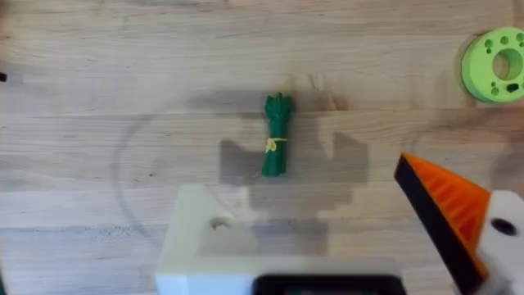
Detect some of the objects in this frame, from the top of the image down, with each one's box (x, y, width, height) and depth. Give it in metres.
- green plastic ring: [462, 27, 62, 76]; 0.357 m
- green toy asparagus bundle: [262, 93, 31, 84]; 0.348 m

